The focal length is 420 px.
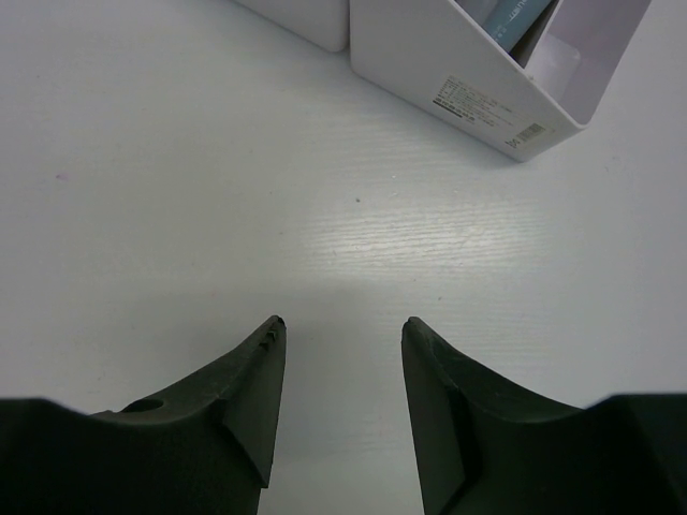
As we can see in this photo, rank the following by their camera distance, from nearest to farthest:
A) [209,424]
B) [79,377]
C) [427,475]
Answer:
1. [209,424]
2. [427,475]
3. [79,377]

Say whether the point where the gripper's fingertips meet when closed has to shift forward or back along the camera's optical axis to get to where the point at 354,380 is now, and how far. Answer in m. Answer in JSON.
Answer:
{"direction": "forward", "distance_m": 0.130}

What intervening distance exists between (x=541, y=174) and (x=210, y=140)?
0.23 meters

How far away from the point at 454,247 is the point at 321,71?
0.15m

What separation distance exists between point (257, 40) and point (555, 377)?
1.002 feet

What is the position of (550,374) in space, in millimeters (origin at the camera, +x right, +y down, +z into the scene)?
(135, 77, 282)

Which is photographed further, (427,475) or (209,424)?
(427,475)

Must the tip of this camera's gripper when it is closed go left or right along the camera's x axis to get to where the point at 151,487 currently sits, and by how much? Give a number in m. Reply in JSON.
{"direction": "left", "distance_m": 0.024}

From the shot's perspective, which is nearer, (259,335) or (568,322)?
(259,335)

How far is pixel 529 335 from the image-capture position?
0.927ft

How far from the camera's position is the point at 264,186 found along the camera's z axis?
0.28 meters

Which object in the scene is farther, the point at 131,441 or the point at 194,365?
the point at 194,365

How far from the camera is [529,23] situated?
21.3 cm

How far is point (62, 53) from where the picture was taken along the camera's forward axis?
11.15 inches

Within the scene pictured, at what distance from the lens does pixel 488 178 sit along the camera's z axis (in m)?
0.29

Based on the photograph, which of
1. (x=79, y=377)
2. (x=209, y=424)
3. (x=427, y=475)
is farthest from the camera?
(x=79, y=377)

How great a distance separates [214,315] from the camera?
0.28m

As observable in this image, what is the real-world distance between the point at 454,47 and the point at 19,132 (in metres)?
0.28

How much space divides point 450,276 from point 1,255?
0.979 ft

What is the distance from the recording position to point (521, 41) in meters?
0.23

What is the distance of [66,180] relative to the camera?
280 mm

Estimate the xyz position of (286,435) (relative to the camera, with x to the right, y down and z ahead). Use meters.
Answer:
(-0.041, 0.115, 0.276)

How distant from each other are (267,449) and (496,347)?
0.21 m

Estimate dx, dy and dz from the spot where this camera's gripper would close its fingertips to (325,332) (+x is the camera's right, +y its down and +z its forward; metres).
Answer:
(-0.013, 0.024, 0.131)

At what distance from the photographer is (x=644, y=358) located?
0.28 metres

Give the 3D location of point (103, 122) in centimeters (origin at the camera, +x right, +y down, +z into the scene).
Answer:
(-16.5, -9.3, 28.2)

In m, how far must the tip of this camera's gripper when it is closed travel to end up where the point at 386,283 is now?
0.14
